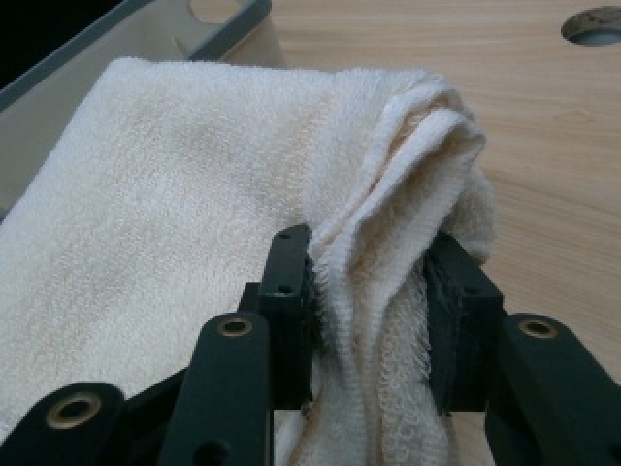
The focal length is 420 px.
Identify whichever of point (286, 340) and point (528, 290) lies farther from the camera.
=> point (528, 290)
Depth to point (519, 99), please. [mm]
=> 273
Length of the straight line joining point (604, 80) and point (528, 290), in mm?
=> 160
